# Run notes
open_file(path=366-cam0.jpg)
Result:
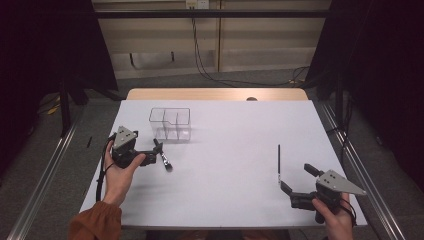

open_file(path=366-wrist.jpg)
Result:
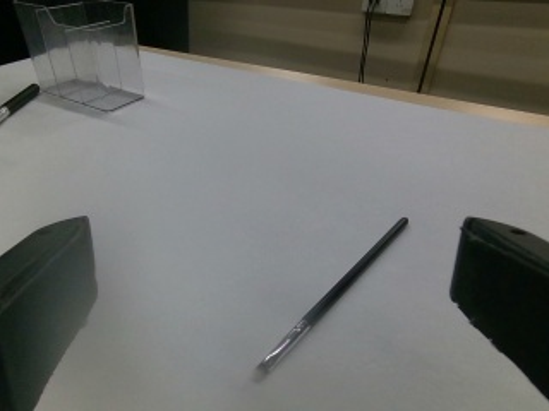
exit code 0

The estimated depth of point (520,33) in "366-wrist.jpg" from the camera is 1.253 m.
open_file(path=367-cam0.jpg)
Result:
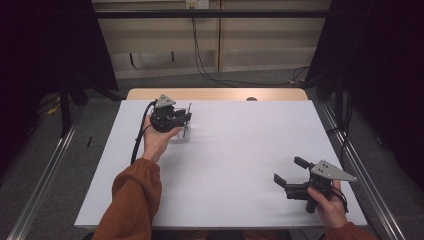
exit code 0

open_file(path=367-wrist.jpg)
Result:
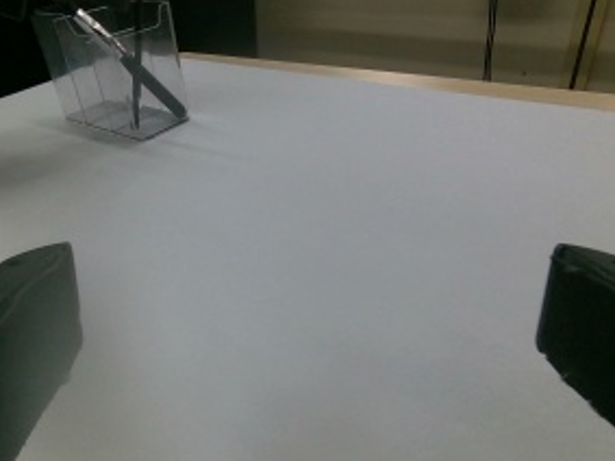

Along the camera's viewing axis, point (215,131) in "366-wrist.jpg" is 0.364 m out.
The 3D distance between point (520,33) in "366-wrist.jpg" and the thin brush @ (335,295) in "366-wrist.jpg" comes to 1.419 m.
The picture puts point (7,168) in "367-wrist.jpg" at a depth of 0.362 m.
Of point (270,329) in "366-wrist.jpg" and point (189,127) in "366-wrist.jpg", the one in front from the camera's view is point (270,329) in "366-wrist.jpg".
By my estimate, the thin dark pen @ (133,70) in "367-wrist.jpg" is 0.362 m from the camera.
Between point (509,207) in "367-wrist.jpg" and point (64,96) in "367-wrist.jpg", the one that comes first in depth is point (509,207) in "367-wrist.jpg".
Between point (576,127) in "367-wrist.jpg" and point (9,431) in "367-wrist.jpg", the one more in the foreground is point (9,431) in "367-wrist.jpg".
